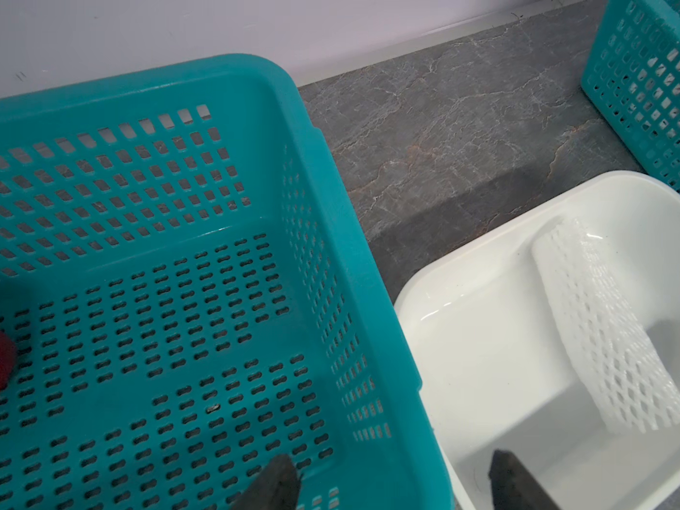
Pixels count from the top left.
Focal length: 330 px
Operator: If the hand keeps moving straight where it points, how far until the fingertips are level with the white tray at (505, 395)? Tell me briefly.
Robot: Estimated 12 centimeters.
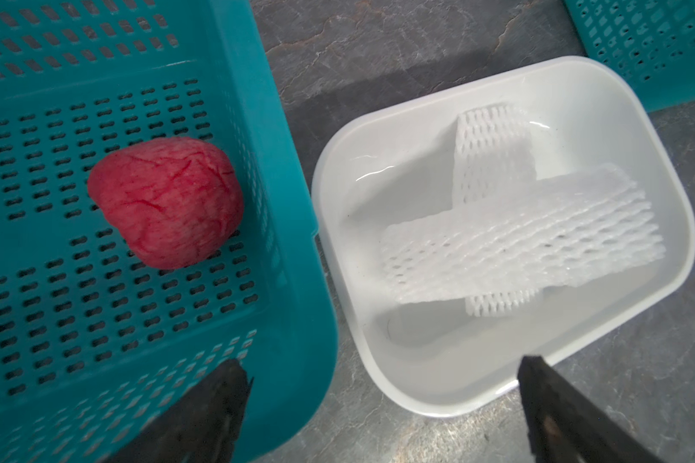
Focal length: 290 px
Operator: If the hand keeps moving straight where it points, how far until the fingertips are level with the white plastic tub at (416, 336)? Tell me briefly.
Robot: Estimated 9 centimeters.
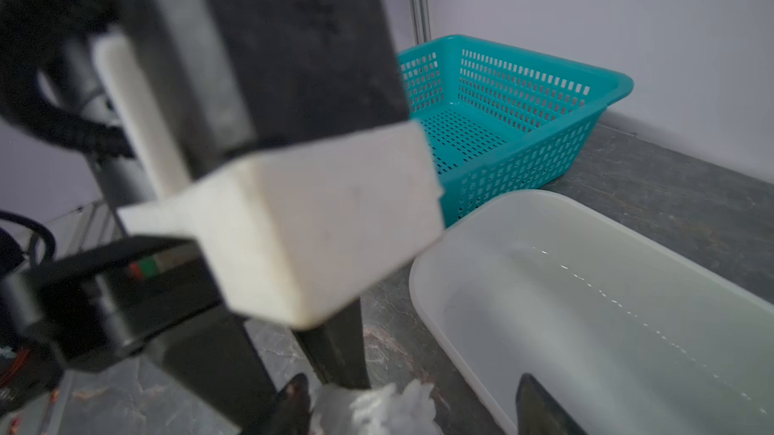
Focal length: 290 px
Operator: If the hand keeps moving straight where it points, how far until the fingertips are level with the white tray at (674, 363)? Tell me briefly.
Robot: Estimated 8 centimeters.
